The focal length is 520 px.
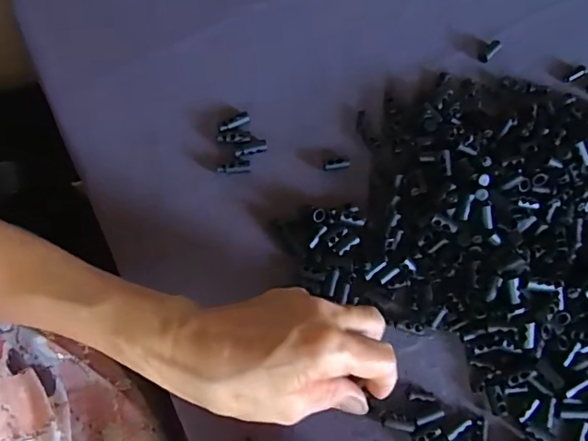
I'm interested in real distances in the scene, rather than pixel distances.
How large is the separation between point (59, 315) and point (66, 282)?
0.017 metres

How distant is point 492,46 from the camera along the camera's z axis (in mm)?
412

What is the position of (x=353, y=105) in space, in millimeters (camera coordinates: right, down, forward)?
(45, -88, 397)

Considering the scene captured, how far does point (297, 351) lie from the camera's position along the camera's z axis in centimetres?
25.4

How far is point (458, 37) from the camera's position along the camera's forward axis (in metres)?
0.423

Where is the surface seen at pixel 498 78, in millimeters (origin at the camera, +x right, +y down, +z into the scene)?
(156, -109, 404)

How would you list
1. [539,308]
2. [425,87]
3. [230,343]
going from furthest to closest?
[425,87], [539,308], [230,343]

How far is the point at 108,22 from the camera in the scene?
0.414m

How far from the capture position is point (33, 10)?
0.397m

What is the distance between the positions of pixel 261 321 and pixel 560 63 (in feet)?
1.050

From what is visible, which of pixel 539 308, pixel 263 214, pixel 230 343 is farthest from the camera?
pixel 263 214

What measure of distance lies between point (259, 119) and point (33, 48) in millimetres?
181

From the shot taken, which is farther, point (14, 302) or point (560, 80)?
point (560, 80)

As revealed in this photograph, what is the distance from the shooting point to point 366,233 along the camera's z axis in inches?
13.89

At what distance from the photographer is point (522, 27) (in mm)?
422

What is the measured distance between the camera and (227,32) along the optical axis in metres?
0.424

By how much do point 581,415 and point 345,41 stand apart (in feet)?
1.025

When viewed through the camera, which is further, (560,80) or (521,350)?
(560,80)

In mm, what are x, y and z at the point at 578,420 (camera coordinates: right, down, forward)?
(174, 123, 325)

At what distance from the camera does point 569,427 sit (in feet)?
1.067

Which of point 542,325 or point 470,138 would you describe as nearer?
point 542,325

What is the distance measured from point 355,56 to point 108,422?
0.321 metres

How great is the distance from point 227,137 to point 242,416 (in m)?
0.201
